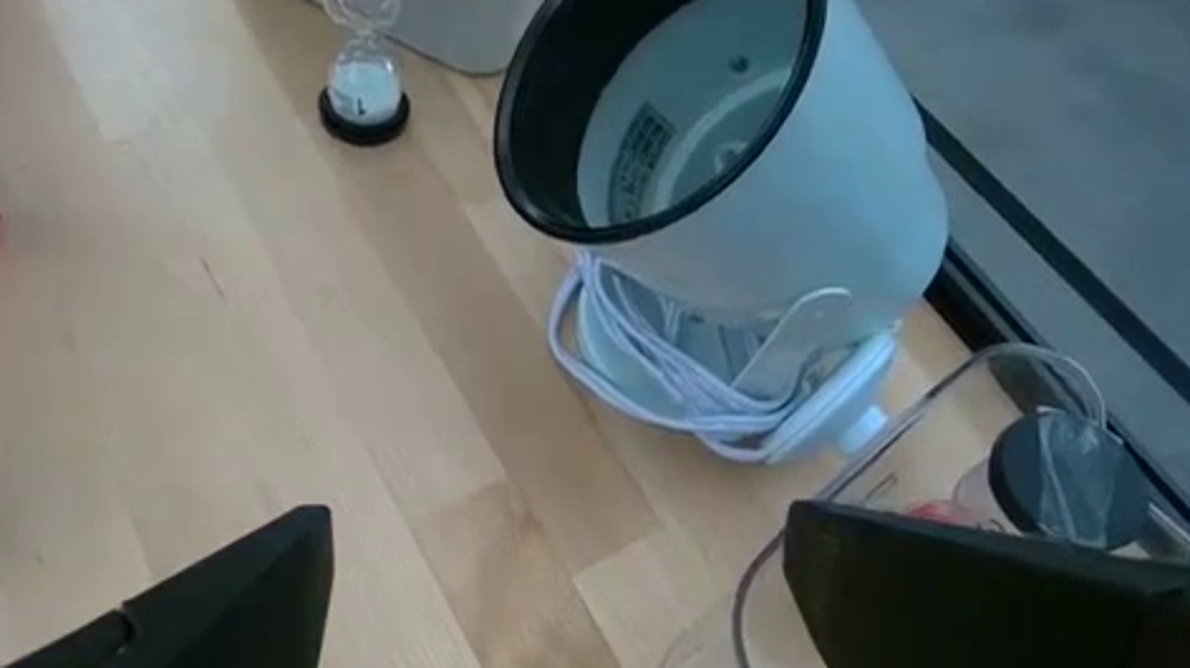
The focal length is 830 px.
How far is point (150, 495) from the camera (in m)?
0.319
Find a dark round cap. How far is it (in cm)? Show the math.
Location: (1092, 465)
Edges: (989, 461), (1147, 492)
Apparent size = √((1147 − 989)² + (492 − 461)²) = 161 px
Actual size ≈ 4.8 cm
Depth = focal length × actual size / apparent size = 830 × 4.8 / 161 = 24.7 cm
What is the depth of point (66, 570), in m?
0.302
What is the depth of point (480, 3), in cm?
41.3
